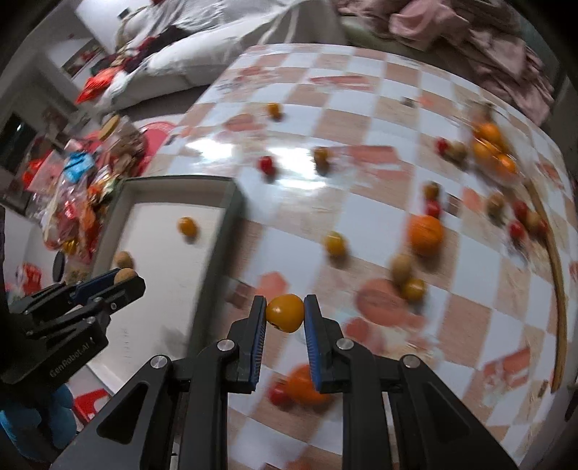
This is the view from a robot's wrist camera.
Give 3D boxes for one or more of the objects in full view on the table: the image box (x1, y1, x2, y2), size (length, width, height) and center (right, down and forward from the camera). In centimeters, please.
1. red cherry tomato: [259, 156, 275, 176], [1.6, 1.4, 1.7], [-2.3, -7.6, 24.2] cm

